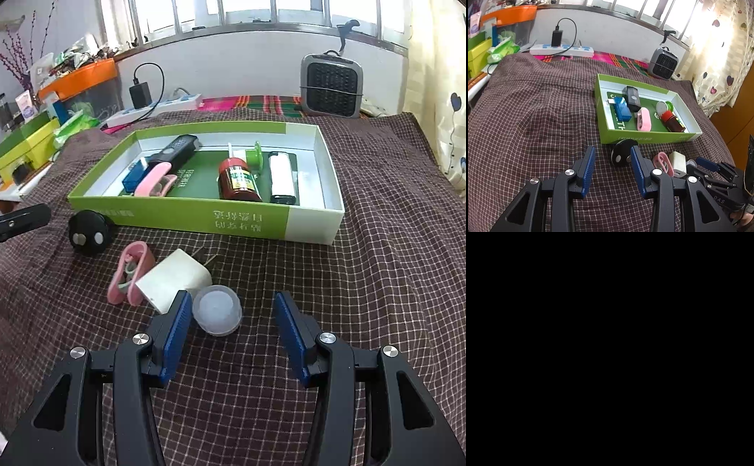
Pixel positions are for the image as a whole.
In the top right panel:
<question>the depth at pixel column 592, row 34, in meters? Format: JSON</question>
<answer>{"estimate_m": 0.489}</answer>
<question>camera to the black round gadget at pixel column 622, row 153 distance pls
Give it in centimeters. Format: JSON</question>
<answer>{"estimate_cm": 15.1}</answer>
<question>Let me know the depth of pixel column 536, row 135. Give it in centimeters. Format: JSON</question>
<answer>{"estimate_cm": 15.1}</answer>
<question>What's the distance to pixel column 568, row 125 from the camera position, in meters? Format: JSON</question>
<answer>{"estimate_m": 0.183}</answer>
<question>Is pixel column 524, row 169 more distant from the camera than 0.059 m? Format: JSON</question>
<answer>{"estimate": true}</answer>
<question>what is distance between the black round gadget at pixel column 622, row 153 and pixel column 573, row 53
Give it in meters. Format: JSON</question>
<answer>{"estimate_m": 0.402}</answer>
